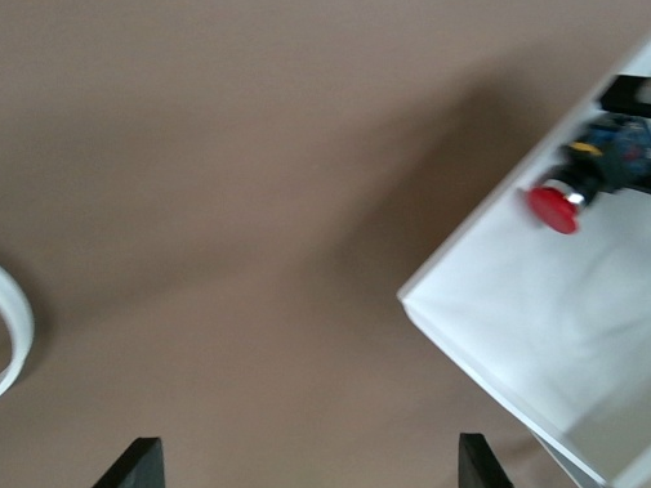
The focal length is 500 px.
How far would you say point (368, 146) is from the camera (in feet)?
1.39

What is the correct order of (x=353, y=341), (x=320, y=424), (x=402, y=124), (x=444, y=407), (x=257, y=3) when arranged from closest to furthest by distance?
(x=257, y=3)
(x=402, y=124)
(x=353, y=341)
(x=320, y=424)
(x=444, y=407)

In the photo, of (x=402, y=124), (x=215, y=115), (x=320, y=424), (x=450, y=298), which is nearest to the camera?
(x=450, y=298)

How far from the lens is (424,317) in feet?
1.05

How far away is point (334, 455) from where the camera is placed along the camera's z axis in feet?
1.85

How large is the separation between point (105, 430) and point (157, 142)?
0.28 meters

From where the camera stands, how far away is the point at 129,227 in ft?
1.32

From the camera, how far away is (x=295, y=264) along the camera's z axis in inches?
17.84

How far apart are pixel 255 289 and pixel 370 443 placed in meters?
0.25

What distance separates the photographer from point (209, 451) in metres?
0.52

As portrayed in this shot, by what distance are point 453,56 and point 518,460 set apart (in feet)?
1.75

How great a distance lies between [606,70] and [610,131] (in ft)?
0.72

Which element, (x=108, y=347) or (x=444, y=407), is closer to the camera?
(x=108, y=347)

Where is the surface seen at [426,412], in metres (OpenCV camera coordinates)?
(0.117, 0.197, 0.572)

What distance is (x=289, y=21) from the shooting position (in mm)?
371

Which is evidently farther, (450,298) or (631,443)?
(631,443)

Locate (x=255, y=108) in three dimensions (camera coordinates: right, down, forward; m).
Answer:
(-0.053, -0.104, 0.391)

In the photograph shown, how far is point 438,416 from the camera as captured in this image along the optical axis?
58.1 cm

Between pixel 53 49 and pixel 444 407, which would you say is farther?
pixel 444 407

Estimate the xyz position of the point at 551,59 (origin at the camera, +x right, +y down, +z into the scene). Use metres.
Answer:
(0.198, -0.162, 0.432)

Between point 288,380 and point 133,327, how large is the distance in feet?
0.52

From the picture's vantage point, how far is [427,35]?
0.40 metres

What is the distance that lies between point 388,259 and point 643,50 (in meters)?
0.26
